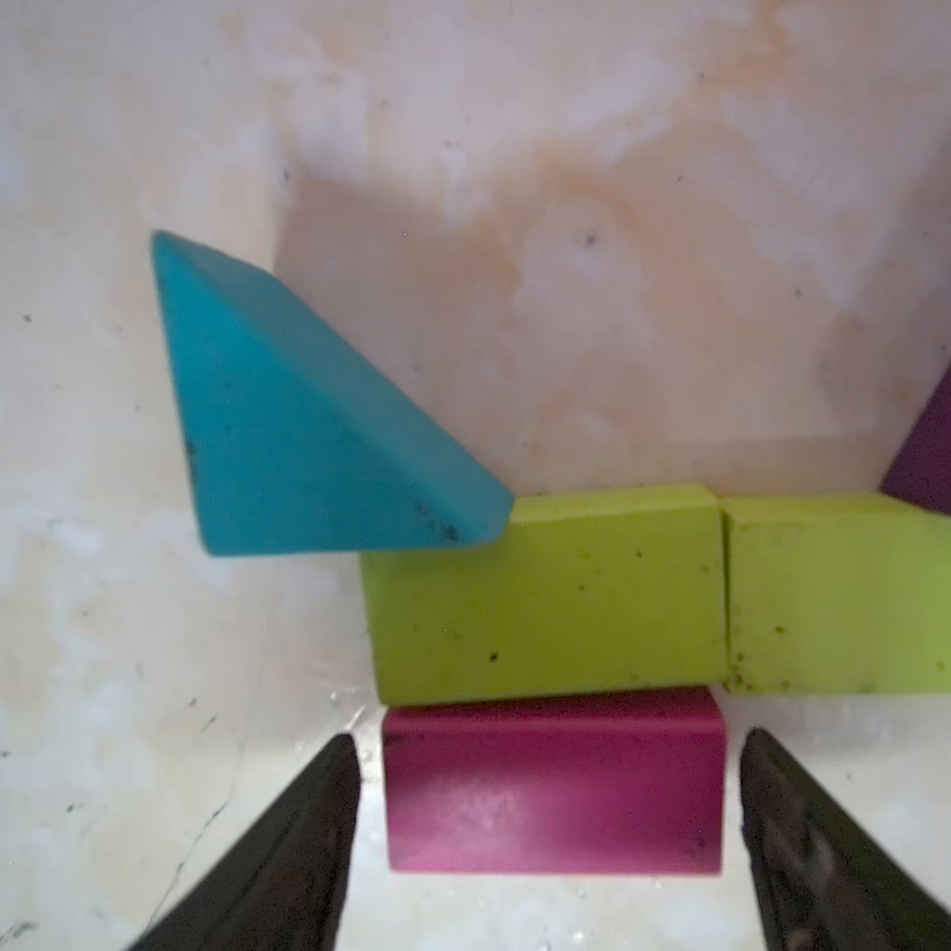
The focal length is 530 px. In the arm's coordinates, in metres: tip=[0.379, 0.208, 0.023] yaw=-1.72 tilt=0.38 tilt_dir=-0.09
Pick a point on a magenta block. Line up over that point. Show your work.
Magenta block: pixel (552, 783)
Where the gripper would land: (547, 772)
Offset right in the picture: about 0.001 m
Offset up in the picture: about -0.001 m
Picture right, in the arm's axes = (cos(yaw), sin(yaw)) = (cos(-1.72), sin(-1.72)) = (-0.149, -0.989)
Picture up, in the arm's axes = (-sin(yaw), cos(yaw)) = (0.989, -0.149)
Move = offset right * picture right + offset up * picture up = 0.001 * (-0.149, -0.989) + (-0.001) * (0.989, -0.149) = (-0.001, -0.001) m
Target = tip + move = (0.379, 0.208) + (-0.001, -0.001) = (0.378, 0.207) m
Distance to move = sqrt((-0.001)^2 + (-0.001)^2) = 0.001 m
Lined up before moving (within 0.02 m)? 0.001 < 0.02, so yes
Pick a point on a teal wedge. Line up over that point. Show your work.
Teal wedge: pixel (288, 429)
Where the gripper would land: (547, 772)
Offset right in the picture: about -0.035 m
Offset up in the picture: about 0.056 m
Picture right, in the arm's axes = (cos(yaw), sin(yaw)) = (cos(-1.72), sin(-1.72)) = (-0.149, -0.989)
Picture up, in the arm's axes = (-sin(yaw), cos(yaw)) = (0.989, -0.149)
Move = offset right * picture right + offset up * picture up = -0.035 * (-0.149, -0.989) + 0.056 * (0.989, -0.149) = (0.061, 0.026) m
Target = tip + move = (0.379, 0.208) + (0.061, 0.026) = (0.440, 0.234) m
Distance to move = sqrt(0.061^2 + 0.026^2) = 0.066 m
Lined up before moving (within 0.02 m)? 0.066 >= 0.02, so no
